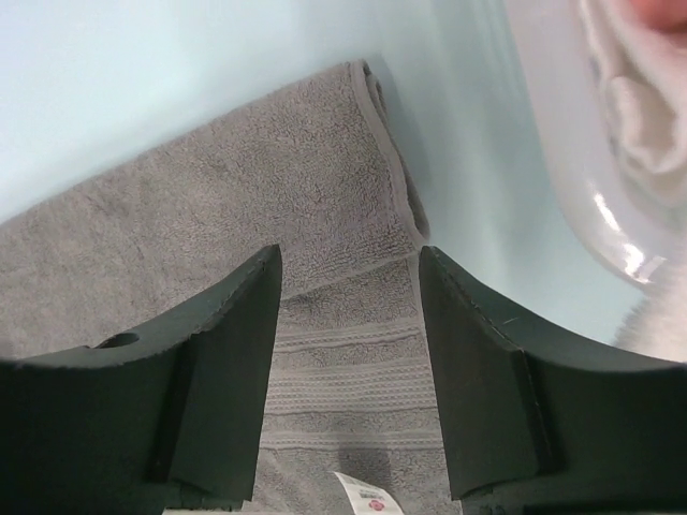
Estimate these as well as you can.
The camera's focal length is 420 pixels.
1. I'd like the distance from the camera to the tag seen at (365, 496).
a. 244 mm b. 530 mm
a.
2. What depth would a depth sensor at the camera report for the surface at (178, 418)?
a. 30 mm b. 144 mm c. 314 mm d. 66 mm
d.
3. Which has more distance from the camera: the surface at (419, 148) or the surface at (219, 355)?
a. the surface at (219, 355) b. the surface at (419, 148)
b.
4. distance camera the surface at (528, 289)
a. 216 mm b. 427 mm c. 109 mm d. 55 mm
a.
5. Which of the surface at (278, 70) or the surface at (519, 191) is the shorter distance from the camera?
a. the surface at (278, 70) b. the surface at (519, 191)
b.
